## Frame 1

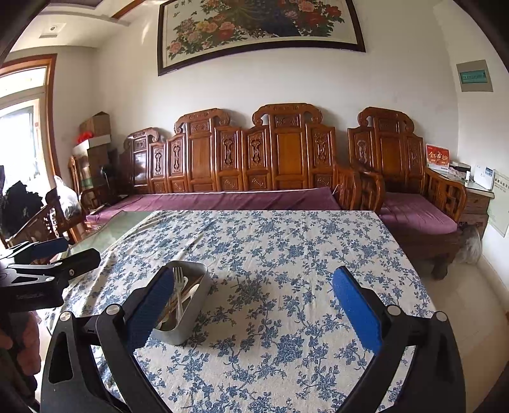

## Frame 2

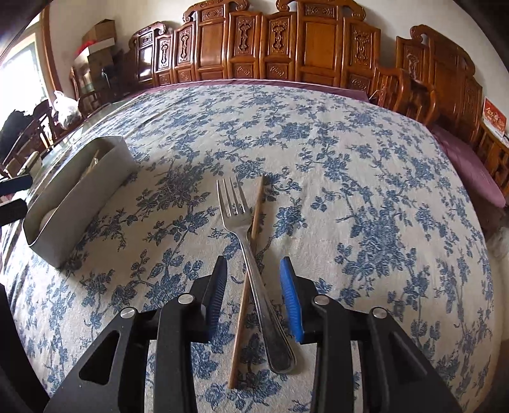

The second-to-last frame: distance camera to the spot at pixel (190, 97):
140.6 cm
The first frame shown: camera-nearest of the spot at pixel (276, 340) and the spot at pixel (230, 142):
The spot at pixel (276, 340)
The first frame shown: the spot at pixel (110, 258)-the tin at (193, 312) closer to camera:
The tin at (193, 312)
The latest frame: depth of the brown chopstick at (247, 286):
14.1 cm
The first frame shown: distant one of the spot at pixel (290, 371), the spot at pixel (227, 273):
The spot at pixel (227, 273)
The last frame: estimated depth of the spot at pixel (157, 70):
114.3 cm
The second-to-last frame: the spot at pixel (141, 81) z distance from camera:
139.3 cm
